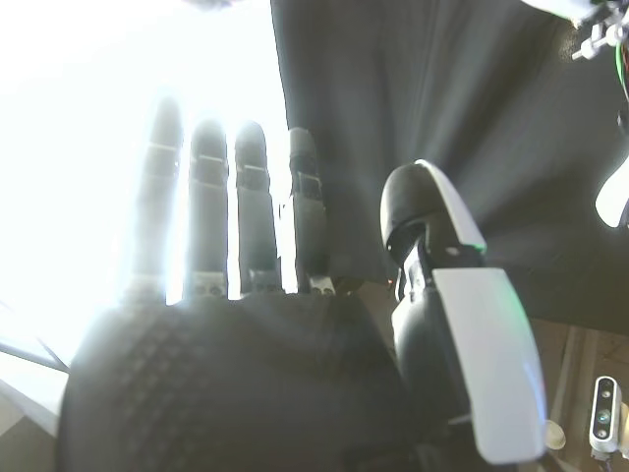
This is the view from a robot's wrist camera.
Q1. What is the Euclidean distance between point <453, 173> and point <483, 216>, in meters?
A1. 0.172m

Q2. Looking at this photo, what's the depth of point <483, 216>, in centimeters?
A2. 89.8cm

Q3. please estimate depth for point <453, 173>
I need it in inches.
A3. 32.7in

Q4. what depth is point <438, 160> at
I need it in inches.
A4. 32.2in

